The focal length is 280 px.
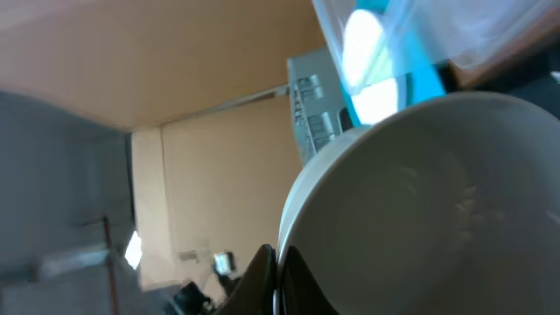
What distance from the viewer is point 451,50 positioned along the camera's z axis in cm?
25.0

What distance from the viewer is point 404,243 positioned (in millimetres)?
122

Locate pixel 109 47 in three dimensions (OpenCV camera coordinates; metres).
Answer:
(-0.376, -0.244, 0.631)

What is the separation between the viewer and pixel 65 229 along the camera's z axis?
233.0 cm

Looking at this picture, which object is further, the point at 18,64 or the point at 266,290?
the point at 18,64

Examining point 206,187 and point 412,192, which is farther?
point 206,187

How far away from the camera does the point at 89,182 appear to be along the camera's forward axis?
2601 mm

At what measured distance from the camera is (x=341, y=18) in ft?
0.84

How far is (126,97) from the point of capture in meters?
0.85

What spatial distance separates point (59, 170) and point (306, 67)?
2.58 metres

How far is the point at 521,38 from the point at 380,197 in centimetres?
16.8

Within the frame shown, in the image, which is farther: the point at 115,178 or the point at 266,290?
the point at 115,178

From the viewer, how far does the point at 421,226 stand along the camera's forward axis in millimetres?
121

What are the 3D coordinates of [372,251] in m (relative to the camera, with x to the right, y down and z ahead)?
(0.041, 0.041, 0.122)

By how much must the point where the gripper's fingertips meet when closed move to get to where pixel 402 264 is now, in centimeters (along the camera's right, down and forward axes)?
(5.5, 1.3, 2.9)

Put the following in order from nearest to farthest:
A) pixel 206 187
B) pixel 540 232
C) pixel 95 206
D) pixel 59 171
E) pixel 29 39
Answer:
pixel 540 232 → pixel 29 39 → pixel 206 187 → pixel 59 171 → pixel 95 206

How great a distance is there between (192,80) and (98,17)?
0.31 metres

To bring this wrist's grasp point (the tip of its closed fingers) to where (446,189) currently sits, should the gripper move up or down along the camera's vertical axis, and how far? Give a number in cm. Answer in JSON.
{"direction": "up", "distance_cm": 2.1}

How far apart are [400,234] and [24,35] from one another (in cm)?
73.7

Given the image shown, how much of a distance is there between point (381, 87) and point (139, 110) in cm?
80.2

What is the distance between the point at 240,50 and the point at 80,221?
2.51 meters

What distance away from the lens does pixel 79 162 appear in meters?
2.53

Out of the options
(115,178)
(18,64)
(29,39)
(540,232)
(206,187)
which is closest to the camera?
(540,232)

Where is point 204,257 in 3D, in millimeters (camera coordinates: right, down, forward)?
(-281, 389, 1088)

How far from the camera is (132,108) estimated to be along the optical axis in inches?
36.02

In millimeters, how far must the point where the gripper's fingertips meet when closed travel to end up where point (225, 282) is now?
468

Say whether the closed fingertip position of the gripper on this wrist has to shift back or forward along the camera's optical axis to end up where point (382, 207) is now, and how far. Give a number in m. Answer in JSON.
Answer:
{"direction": "forward", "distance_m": 0.024}
